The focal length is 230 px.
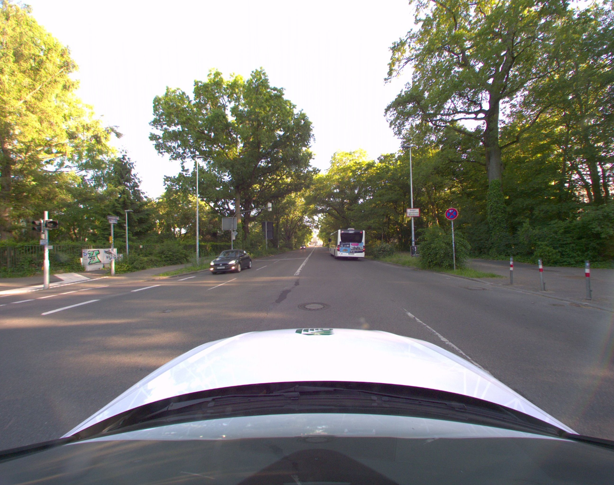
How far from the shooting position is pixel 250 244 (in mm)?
30543

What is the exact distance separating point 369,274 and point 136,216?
2411cm

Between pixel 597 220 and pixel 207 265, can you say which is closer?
pixel 597 220

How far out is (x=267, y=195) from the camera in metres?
31.0

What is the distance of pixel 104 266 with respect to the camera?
16.8 meters

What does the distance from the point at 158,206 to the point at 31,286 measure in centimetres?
3449

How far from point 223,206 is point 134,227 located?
9935 mm

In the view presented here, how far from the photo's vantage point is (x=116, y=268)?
14.4 meters

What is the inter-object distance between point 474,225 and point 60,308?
2405 cm

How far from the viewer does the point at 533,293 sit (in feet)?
22.2

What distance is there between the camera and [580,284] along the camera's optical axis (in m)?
7.42

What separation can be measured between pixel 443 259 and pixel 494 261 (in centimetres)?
569

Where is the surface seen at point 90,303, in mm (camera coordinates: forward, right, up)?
(6863, -6583, -1851)

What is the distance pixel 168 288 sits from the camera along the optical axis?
9469 millimetres

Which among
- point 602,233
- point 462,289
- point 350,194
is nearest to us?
point 462,289

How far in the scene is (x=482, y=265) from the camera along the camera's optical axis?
13.4m

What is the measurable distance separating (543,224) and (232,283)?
19.5 metres

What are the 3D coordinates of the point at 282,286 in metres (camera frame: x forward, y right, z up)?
(8.49, -1.07, -1.64)

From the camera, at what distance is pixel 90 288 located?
10.1 metres

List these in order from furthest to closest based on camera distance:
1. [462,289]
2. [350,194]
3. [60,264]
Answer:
[350,194] > [60,264] > [462,289]

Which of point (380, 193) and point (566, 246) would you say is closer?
point (566, 246)

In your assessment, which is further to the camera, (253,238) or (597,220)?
(253,238)

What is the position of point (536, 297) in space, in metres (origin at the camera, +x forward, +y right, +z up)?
(6.32, 6.19, -1.52)
